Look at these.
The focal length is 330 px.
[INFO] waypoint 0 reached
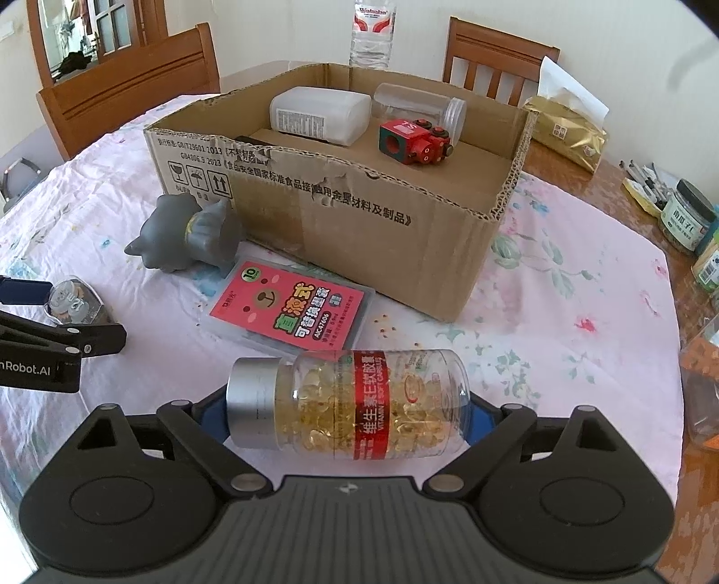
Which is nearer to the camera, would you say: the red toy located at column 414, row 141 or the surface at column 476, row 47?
The red toy located at column 414, row 141 is closest.
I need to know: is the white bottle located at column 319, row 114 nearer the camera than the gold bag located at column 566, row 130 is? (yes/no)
Yes.
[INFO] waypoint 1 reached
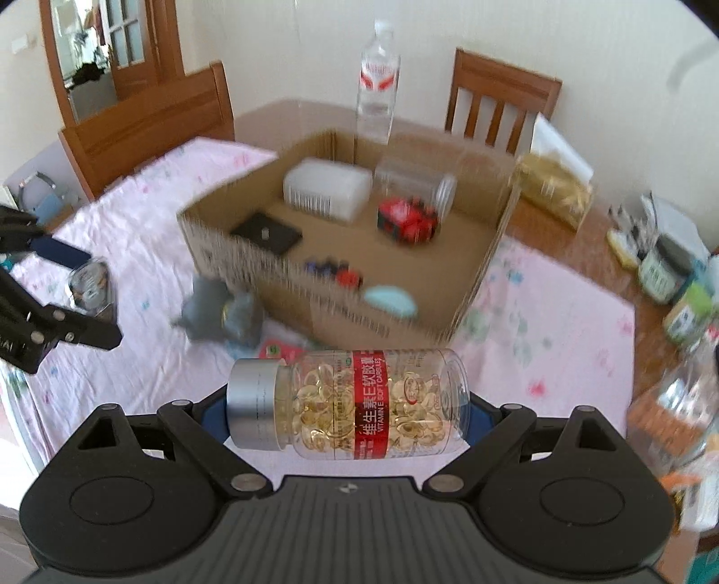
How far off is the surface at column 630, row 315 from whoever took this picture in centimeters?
The camera is 30.3 cm from the surface at column 630, row 315.
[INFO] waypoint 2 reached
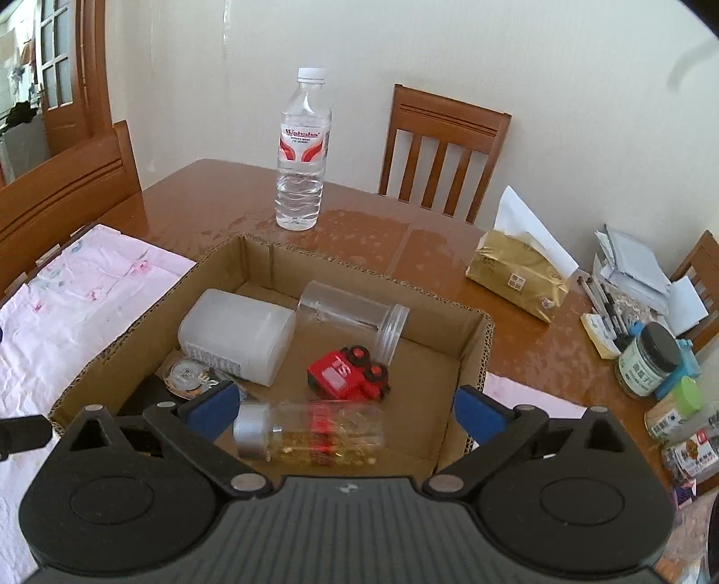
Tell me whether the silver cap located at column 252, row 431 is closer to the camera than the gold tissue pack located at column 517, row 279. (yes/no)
Yes.
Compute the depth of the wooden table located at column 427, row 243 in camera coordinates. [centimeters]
46.7 cm from the camera.
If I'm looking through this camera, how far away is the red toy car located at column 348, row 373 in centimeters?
Around 24.9 cm.
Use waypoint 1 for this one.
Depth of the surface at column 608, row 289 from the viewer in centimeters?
Depth: 33.3 cm.
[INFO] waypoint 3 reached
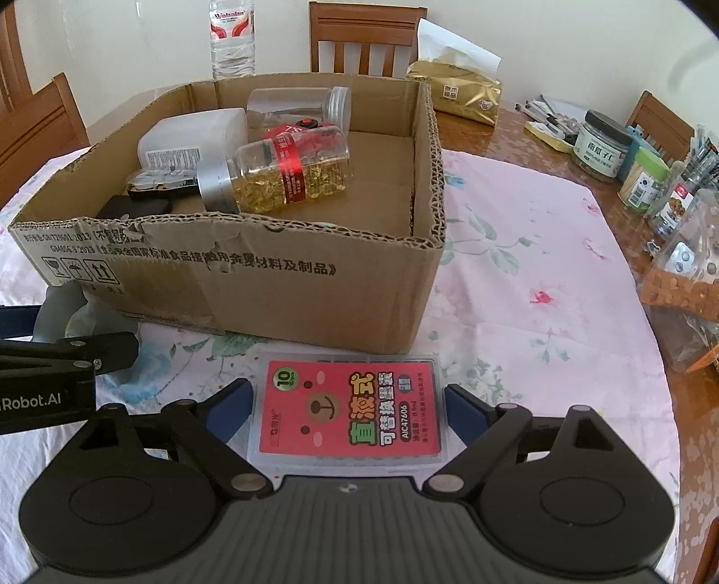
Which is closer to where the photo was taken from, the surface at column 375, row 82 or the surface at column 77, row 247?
The surface at column 77, row 247, it seems.
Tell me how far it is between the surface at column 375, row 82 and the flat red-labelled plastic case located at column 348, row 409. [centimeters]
The distance is about 28.2 cm.
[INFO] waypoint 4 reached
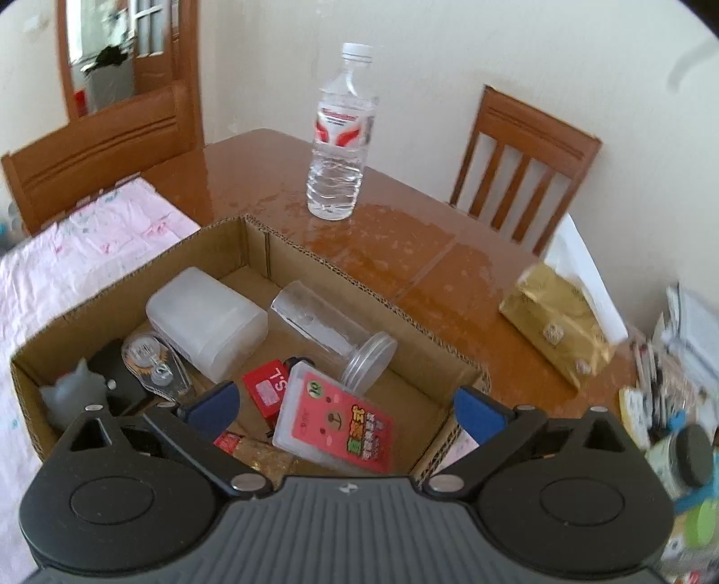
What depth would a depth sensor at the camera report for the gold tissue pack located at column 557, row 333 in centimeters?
Somewhere near 28.4 cm.
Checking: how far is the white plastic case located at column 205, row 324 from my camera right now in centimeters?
It's 22.4 cm away.
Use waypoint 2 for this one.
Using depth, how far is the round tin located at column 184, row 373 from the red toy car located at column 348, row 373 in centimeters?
Looks like 13.0 cm.
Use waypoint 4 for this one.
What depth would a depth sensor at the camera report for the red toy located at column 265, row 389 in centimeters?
Somewhere near 21.2 cm.
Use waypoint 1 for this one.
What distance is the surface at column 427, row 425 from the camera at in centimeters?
Looks like 10.5 cm.
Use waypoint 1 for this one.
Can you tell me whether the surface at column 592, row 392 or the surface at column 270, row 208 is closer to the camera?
The surface at column 592, row 392 is the nearer one.
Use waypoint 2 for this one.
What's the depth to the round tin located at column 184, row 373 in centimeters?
I'd estimate 23.9 cm.
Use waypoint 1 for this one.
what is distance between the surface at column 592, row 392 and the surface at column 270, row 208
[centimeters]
roughly 39.1 cm
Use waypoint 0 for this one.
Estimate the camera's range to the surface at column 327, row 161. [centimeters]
I'd say 14.2 cm.
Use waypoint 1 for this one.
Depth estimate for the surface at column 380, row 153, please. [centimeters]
Depth: 38.6 cm.
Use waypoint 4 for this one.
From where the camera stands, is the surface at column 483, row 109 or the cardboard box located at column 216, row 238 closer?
The cardboard box located at column 216, row 238 is closer to the camera.
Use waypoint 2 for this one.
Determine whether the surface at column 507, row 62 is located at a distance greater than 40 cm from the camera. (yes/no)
Yes.
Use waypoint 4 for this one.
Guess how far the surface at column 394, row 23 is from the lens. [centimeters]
That's 82.8 cm.
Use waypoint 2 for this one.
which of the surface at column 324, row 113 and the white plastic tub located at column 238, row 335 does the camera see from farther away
The surface at column 324, row 113, I'd say.
